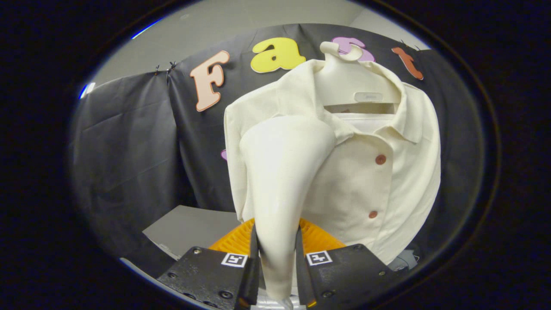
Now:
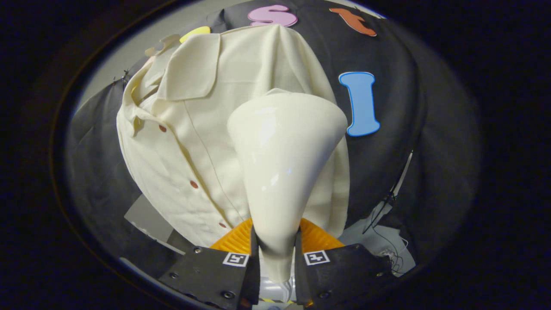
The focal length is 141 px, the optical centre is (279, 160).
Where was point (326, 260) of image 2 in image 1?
on the gripper
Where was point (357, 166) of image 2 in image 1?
hidden
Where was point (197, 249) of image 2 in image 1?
on the gripper
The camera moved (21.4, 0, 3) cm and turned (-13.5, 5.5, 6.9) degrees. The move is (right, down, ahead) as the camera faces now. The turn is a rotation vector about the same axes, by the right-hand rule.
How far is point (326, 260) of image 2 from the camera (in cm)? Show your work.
Match in image 1: it moves with the camera, so can't triangulate
Depth by eye ~ 5.5 cm
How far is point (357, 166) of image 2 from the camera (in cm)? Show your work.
Match in image 1: hidden, so can't triangulate
Depth by eye ~ 61.4 cm
